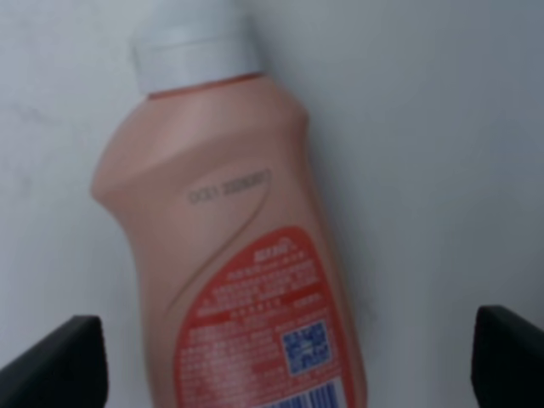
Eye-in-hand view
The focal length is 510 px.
Operator: What's the depth to the pink white-capped bottle at x=230, y=256 (centimetres)? Answer in JSON.
Robot: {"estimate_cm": 11.2}
Operator: The spot at x=99, y=31 is how far from the camera (centimetres)? Answer in JSON.
Robot: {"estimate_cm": 12.2}
Operator: From where the camera sits, does the spot at x=433, y=135 lie nearer than the spot at x=238, y=36? Answer in JSON.
Robot: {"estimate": false}
Operator: please estimate depth for the spot at x=122, y=211
Answer in centimetres. Answer in JSON.
Robot: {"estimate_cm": 11.5}
Operator: Q: distance between the spot at x=286, y=39 and the spot at x=122, y=211 (centimetres)? Answer in JSON.
Robot: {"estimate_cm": 5.8}
Operator: Estimate the distance that separates the pink white-capped bottle at x=230, y=256 and the spot at x=433, y=135. Answer in centimetres. Answer in JSON.
Robot: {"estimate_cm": 6.8}
